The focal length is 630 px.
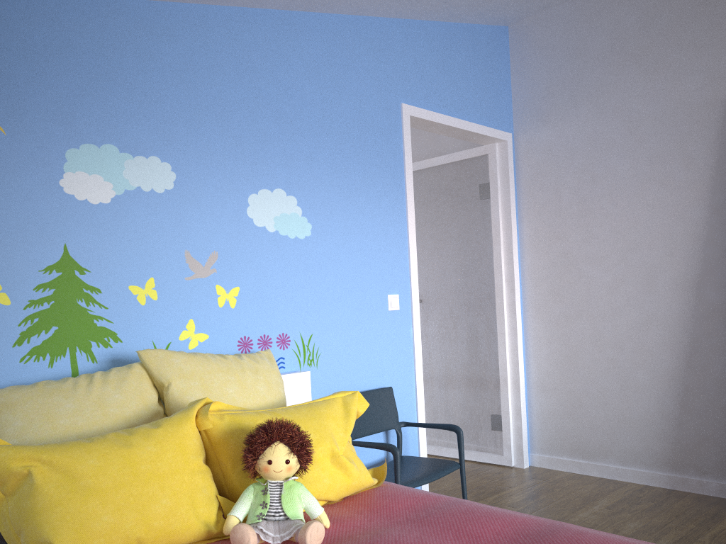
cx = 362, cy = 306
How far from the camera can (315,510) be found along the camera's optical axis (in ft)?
5.61

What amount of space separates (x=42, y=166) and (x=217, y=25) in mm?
949

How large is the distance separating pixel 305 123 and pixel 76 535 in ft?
6.52

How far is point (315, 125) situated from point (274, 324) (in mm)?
942

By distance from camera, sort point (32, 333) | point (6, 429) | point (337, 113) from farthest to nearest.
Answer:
point (337, 113) → point (32, 333) → point (6, 429)

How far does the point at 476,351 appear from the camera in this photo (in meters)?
4.15

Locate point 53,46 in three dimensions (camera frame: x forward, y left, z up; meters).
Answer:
(2.10, 1.03, 0.87)

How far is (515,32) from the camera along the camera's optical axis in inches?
157

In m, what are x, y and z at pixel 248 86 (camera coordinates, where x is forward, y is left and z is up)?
(2.63, 0.48, 0.92)

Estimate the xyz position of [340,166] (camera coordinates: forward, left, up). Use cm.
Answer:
(298, 11, 66)

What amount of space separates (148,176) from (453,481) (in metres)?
2.49

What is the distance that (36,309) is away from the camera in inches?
80.0

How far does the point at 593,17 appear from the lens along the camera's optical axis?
362 cm

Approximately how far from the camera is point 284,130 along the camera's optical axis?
2.76 metres

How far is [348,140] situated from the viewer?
9.90 feet

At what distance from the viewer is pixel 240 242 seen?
2.58m

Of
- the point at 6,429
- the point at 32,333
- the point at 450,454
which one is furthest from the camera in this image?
the point at 450,454

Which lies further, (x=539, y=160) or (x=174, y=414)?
(x=539, y=160)

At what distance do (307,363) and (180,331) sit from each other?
63 centimetres

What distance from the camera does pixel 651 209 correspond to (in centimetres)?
343

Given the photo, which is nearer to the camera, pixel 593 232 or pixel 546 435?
pixel 593 232

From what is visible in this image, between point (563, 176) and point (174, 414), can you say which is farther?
point (563, 176)

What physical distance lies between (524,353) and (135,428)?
2858 mm
